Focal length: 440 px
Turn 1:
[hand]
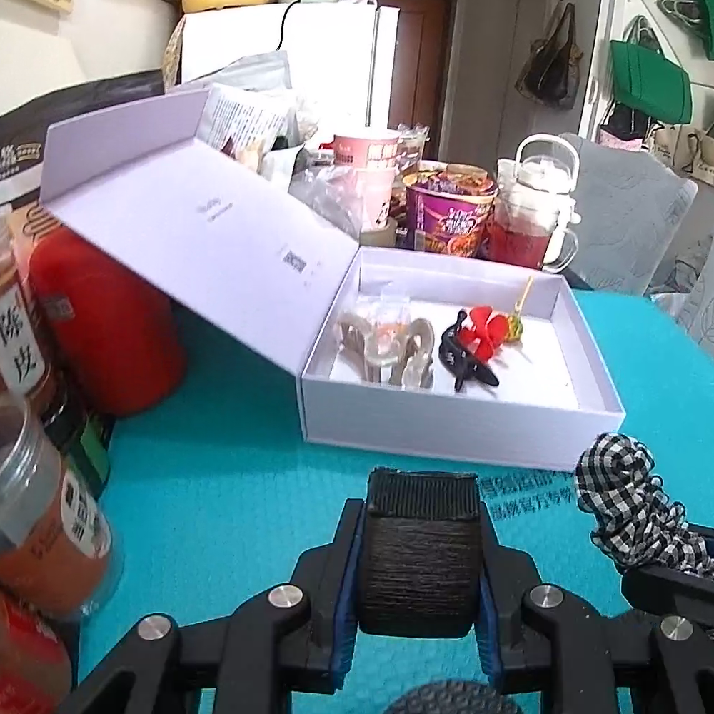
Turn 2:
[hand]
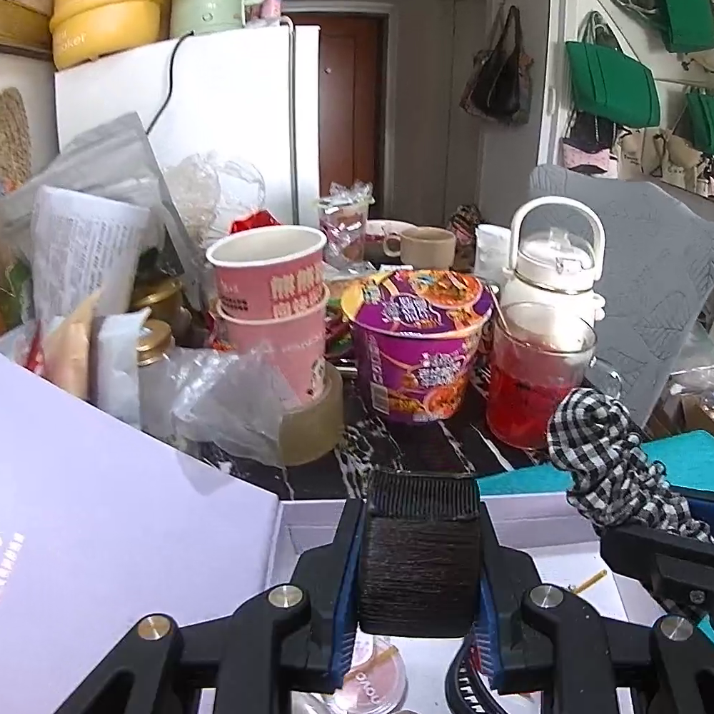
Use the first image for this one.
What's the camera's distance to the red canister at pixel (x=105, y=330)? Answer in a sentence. The z-distance from the camera to the red canister at pixel (x=105, y=330) is 0.258 metres.
